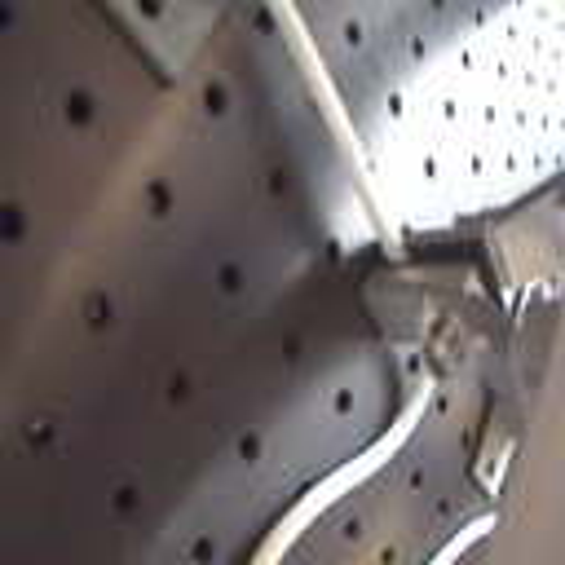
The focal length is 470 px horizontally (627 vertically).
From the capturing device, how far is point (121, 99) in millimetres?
103

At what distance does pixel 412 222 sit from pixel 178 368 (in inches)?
3.81

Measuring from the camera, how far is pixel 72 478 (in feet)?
0.321

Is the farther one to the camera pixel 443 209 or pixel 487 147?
pixel 487 147

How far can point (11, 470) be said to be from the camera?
89 millimetres

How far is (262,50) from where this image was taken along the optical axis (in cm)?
12.7

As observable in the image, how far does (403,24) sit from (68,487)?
16.1 cm

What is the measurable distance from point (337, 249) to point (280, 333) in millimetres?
30

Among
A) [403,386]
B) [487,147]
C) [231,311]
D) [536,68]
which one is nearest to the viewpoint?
[231,311]

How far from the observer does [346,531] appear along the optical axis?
157mm

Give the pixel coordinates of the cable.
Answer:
(342,139)

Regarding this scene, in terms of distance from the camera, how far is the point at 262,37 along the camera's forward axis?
0.415 ft

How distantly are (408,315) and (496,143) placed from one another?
0.385 ft

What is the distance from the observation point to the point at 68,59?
0.311ft

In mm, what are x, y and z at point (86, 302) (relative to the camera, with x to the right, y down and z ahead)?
(-46, 3, 100)

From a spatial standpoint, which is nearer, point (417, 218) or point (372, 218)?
point (372, 218)

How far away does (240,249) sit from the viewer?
124 millimetres

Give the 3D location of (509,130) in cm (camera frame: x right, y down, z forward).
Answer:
(11.5, -6.0, 21.5)
